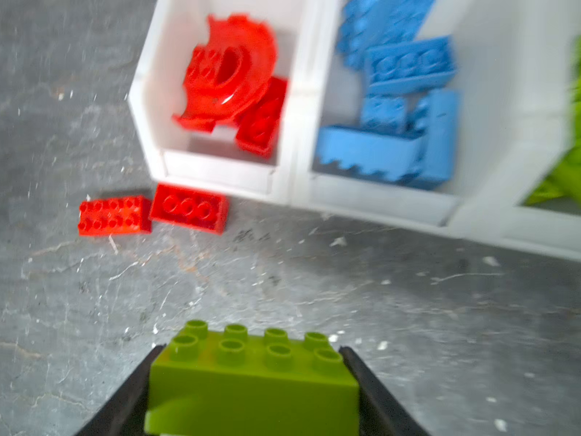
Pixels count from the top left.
**Question:** Which sits in front relative to the camera, the green brick at <250, 373> or the arch at <232, 72>?
**Answer:** green brick

**Question:** Which sits in front relative to the camera, the bins at <290, 181> or the surface at <381, 80>?
**Answer:** bins at <290, 181>

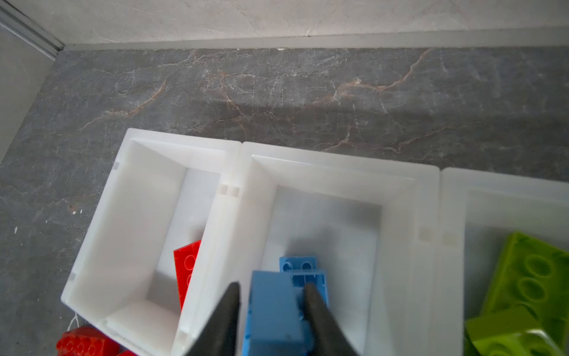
**Question:** Which sits in front relative to the camera, the surface at <303, 283> or the surface at <421, 50>?
**Answer:** surface at <303, 283>

**Question:** Which sits in front relative to the camera, the blurred blue brick at <274, 305> or the surface at <473, 272>?
**Answer:** blurred blue brick at <274, 305>

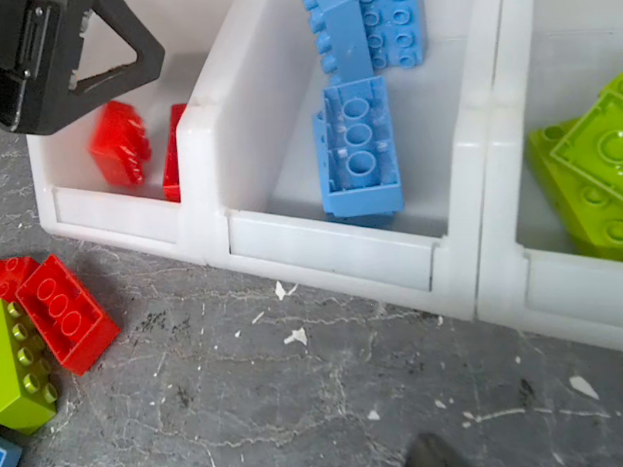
**Question:** Which sits in front relative to the camera, the surface at <480, 238> or the grey marbled floor at <288, 417>?
**Answer:** surface at <480, 238>

**Question:** Which sits in front relative to the camera, the surface at <39, 101> or the surface at <492, 204>?
**Answer:** surface at <39, 101>

